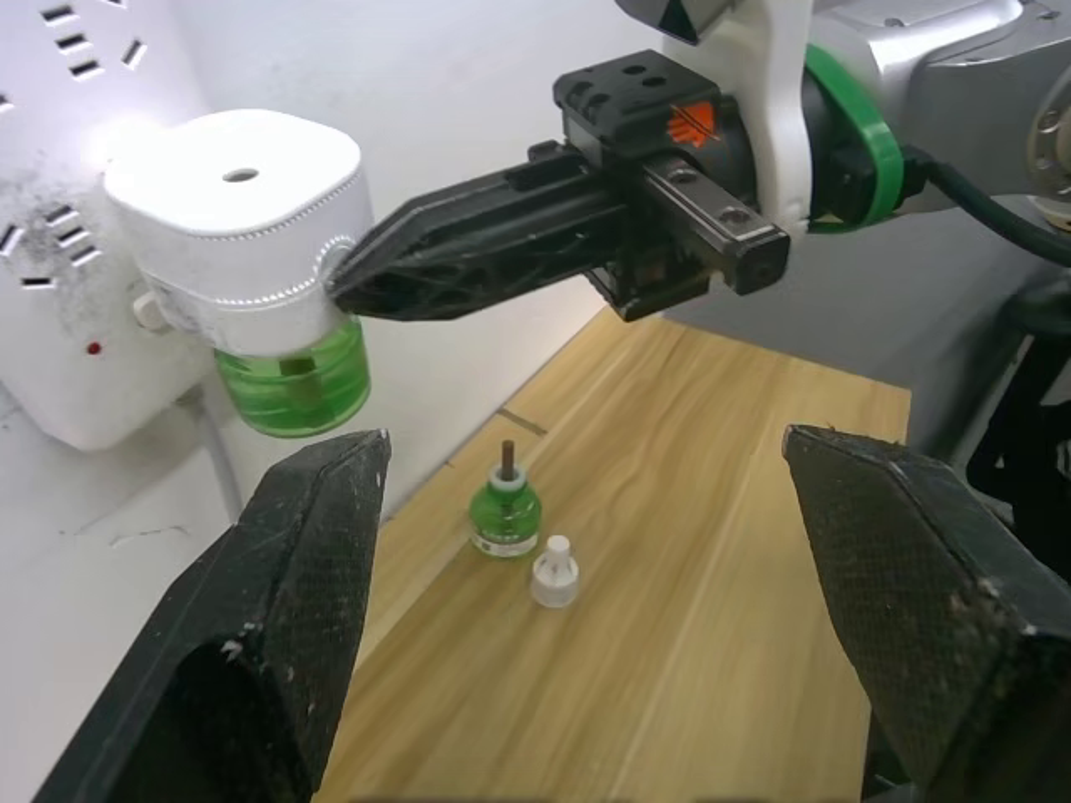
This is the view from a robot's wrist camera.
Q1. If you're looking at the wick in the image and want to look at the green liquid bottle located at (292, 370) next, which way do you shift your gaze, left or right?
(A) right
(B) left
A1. B

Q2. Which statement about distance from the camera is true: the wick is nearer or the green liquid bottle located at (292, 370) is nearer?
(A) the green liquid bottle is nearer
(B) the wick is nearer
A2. A

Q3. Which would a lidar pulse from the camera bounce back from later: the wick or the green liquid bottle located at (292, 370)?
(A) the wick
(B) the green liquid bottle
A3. A

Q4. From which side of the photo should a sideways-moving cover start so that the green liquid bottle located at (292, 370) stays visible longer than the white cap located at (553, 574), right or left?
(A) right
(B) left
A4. A

